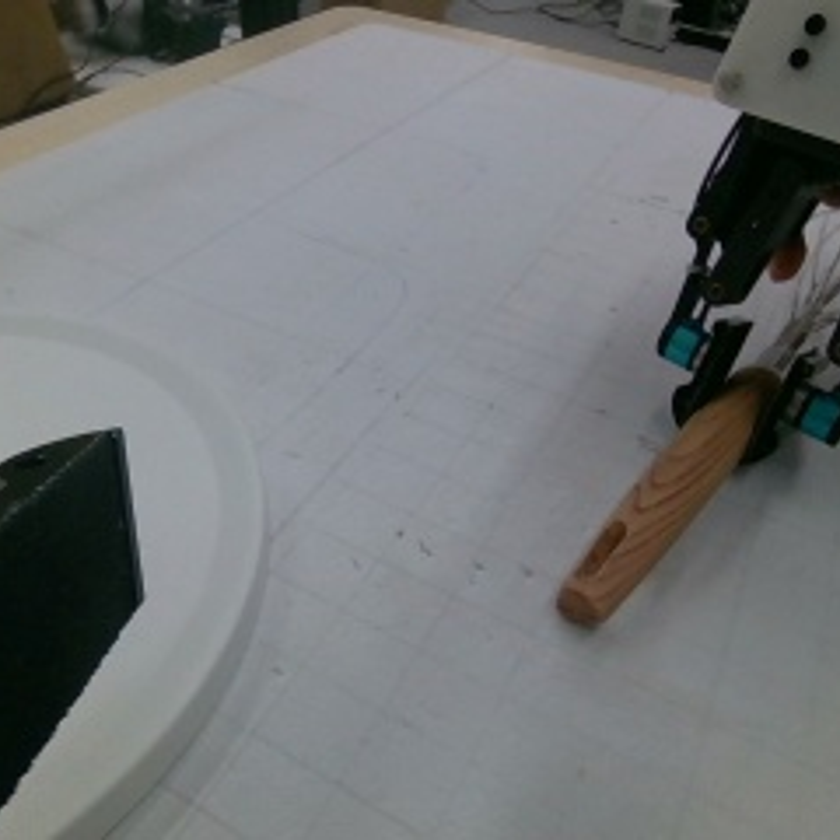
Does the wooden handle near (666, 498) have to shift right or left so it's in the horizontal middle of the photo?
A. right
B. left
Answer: B
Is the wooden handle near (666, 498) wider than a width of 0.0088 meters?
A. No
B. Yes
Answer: B
